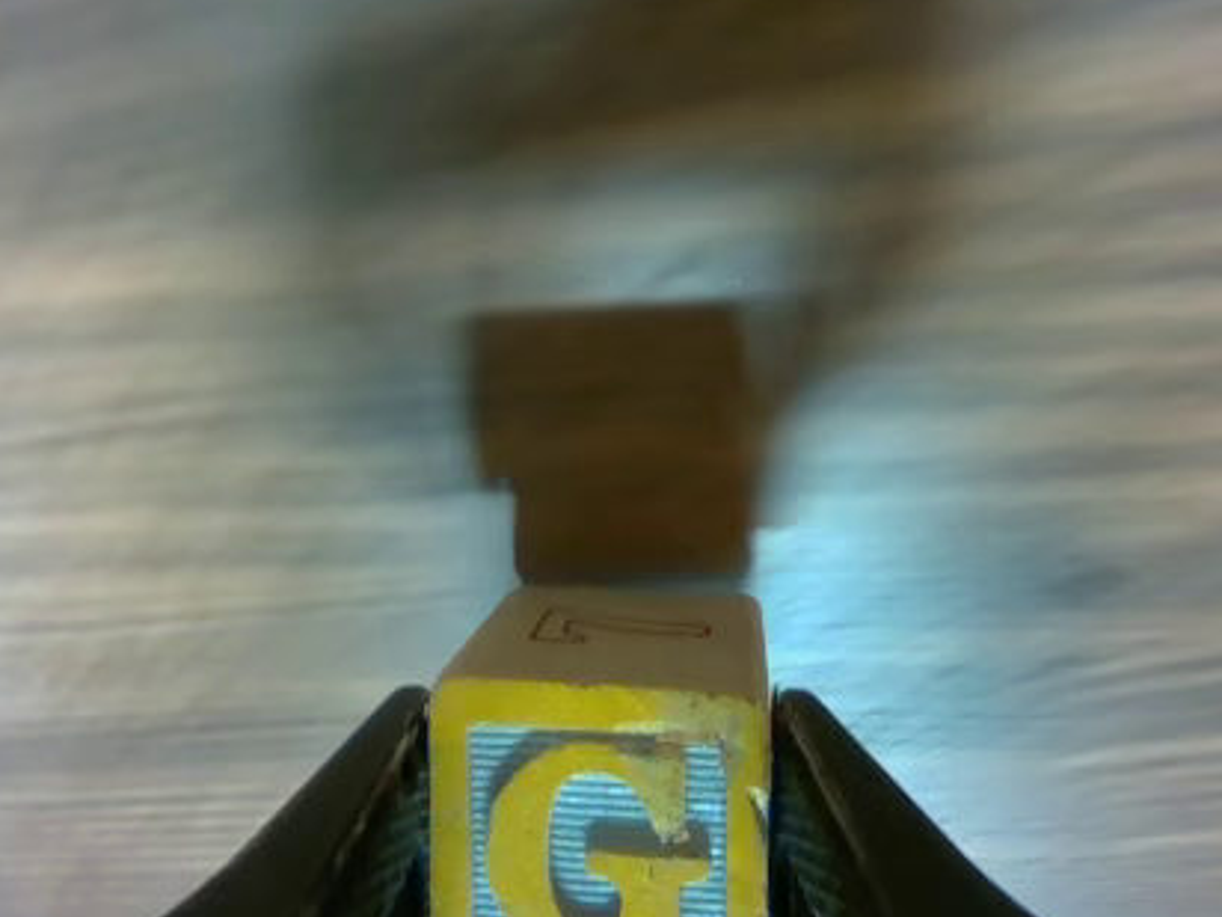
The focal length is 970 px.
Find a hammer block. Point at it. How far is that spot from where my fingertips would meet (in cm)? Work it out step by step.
Where the fingertips would meet: at (596, 744), depth ≈ 9.5 cm
Hammer block: at (597, 704), depth ≈ 8.0 cm
Forward = object depth − fingertip depth = 8.0 − 9.5 = -1.5 cm
Right of the fingertips ≈ 0.0 cm
Down from the fingertips ≈ -0.9 cm
Straight-line distance = √(forward² + right² + down²) = √((-1.5)² + 0.0² + (-0.9)²) = 1.7 cm
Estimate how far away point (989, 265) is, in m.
0.089
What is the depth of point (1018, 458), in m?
0.101
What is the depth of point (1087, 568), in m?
0.108
